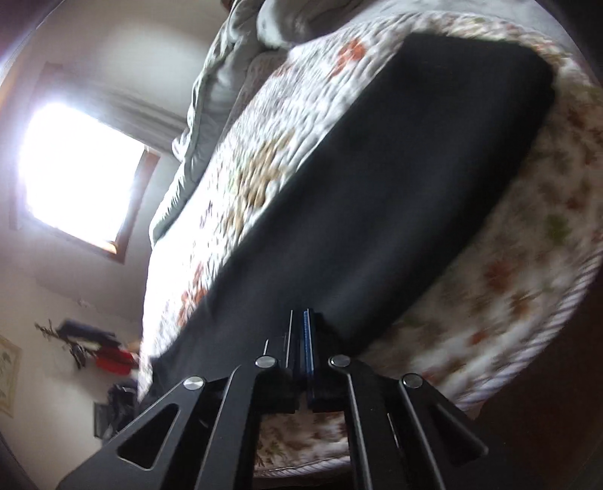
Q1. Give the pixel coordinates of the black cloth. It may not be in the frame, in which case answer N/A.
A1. <396, 196>

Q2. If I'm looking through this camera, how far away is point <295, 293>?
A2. ~13.8 cm

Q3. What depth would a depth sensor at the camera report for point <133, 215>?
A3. ~190.4 cm

